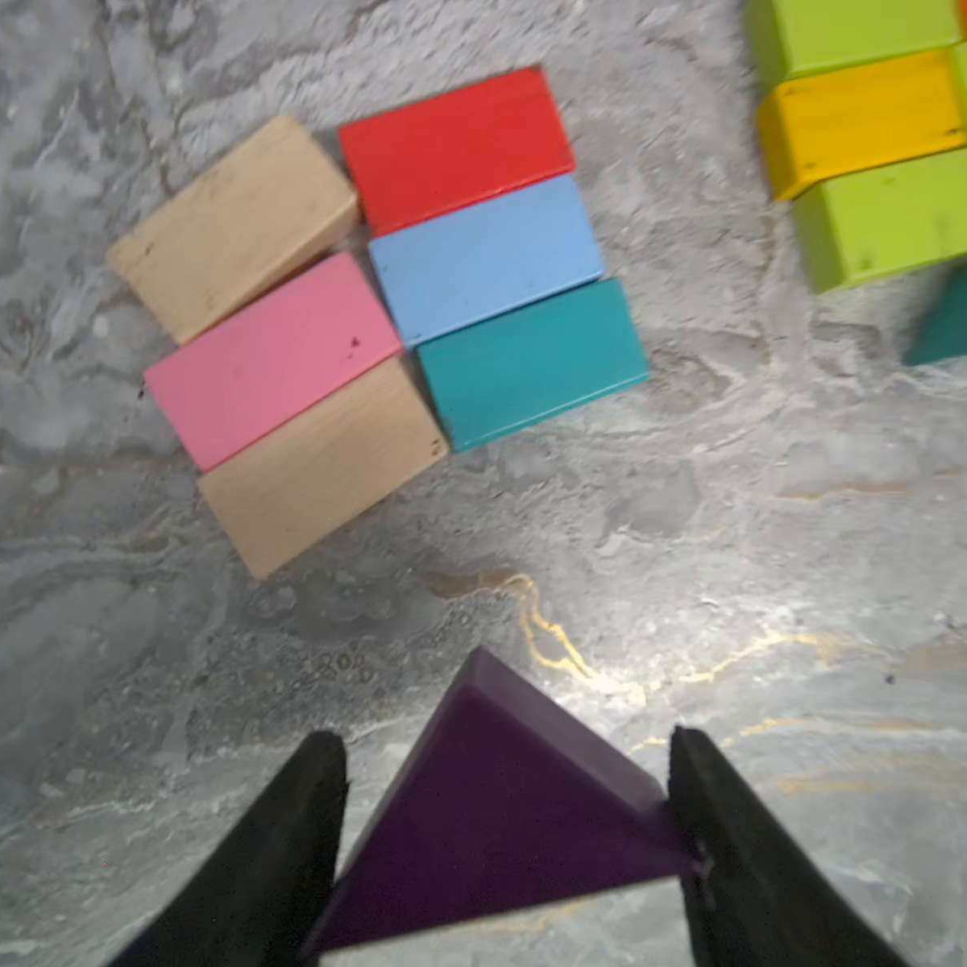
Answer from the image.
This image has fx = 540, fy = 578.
(1) Planning a pinch grasp: is the pastel group at [286, 391] narrower than the 190 mm finger gap? Return a boolean.
Solution: True
(2) Range to the pastel group at [286, 391]?
Solution: Roughly 143 mm.
